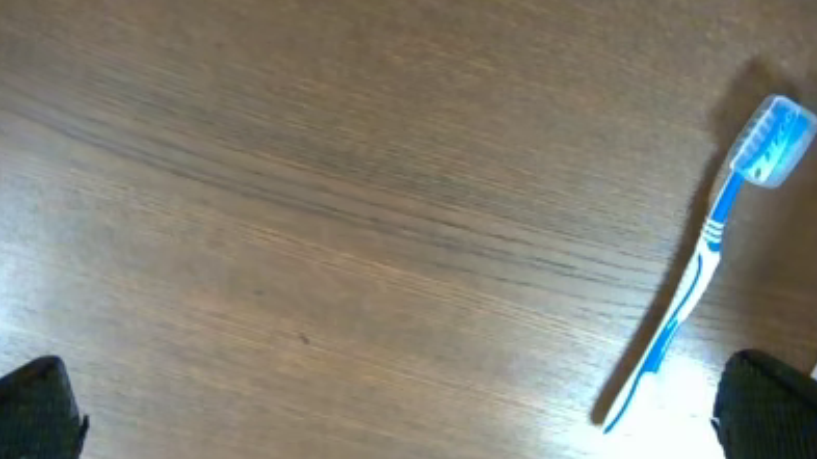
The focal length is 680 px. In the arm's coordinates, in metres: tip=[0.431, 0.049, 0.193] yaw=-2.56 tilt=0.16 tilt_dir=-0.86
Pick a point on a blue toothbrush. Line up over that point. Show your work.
Blue toothbrush: at (780, 131)
Spot straight below the gripper: (414, 92)
Gap right in the image ≈ 0.151 m
Gap up in the image ≈ -0.012 m
Image right, in the arm's axes = (cos(yaw), sin(yaw)) = (cos(-2.56), sin(-2.56)) = (-0.836, -0.549)
Image up, in the arm's axes = (-sin(yaw), cos(yaw)) = (0.549, -0.836)
Move = gap right × image right + gap up × image up = 0.151 × (-0.836, -0.549) + (-0.012) × (0.549, -0.836) = (-0.133, -0.073) m
Target = tip + move = (0.431, 0.049) + (-0.133, -0.073) = (0.298, -0.024) m
Length of the move = √((-0.133)² + (-0.073)²) = 0.152 m
Lined up before the move (within 0.02 m)? 0.152 ≥ 0.02, so no
